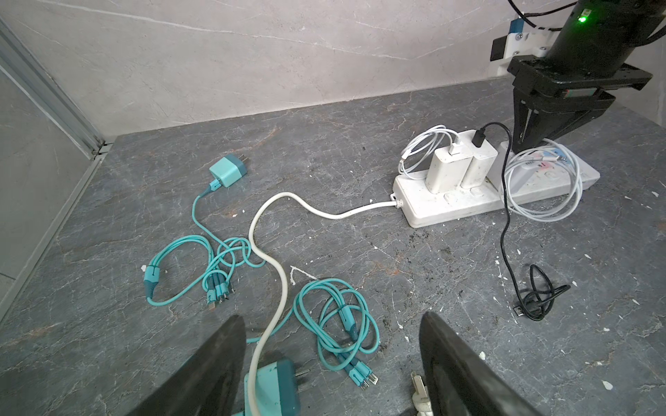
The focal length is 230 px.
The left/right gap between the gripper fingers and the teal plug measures 5cm to the left.
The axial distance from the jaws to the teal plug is 6cm.
